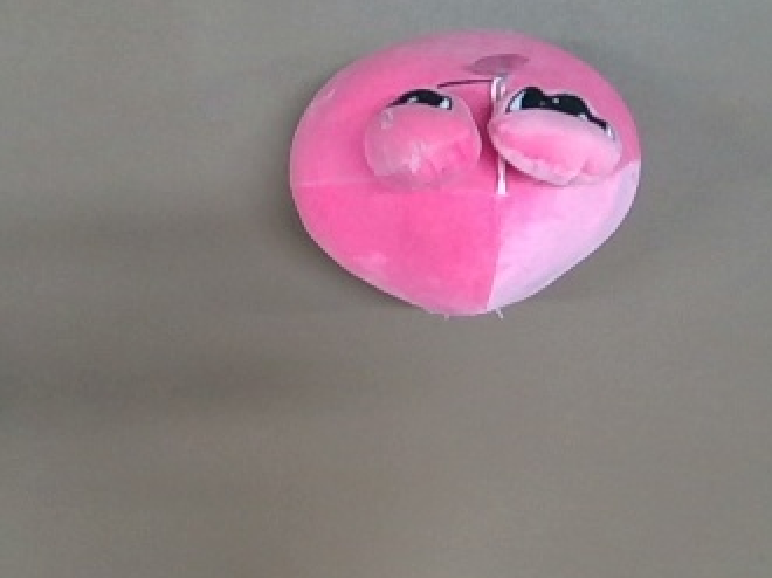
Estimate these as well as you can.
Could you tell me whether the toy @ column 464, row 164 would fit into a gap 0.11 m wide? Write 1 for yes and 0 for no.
0
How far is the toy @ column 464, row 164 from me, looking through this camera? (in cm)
That's 38.5 cm.
